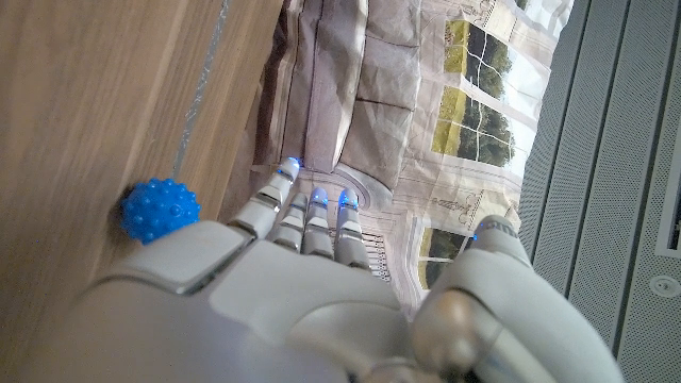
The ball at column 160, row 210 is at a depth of 0.209 m.
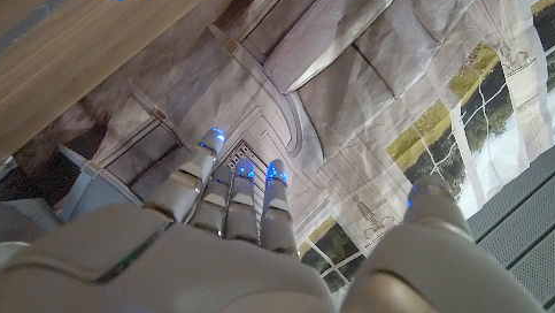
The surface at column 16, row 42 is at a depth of 0.259 m.
